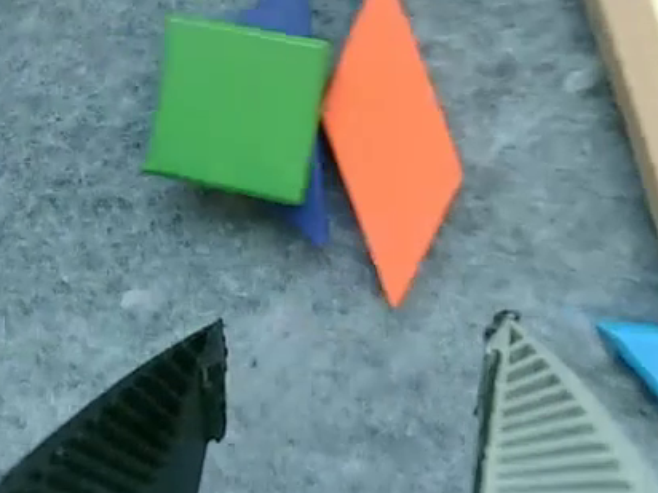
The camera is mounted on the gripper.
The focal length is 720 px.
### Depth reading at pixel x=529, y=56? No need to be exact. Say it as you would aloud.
six inches

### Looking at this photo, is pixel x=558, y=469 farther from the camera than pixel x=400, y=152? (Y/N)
N

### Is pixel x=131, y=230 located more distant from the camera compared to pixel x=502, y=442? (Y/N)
Y

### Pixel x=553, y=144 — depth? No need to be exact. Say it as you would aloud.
six inches

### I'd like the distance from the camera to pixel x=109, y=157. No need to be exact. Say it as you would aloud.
seven inches

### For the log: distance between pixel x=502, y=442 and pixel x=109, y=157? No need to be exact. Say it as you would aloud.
five inches

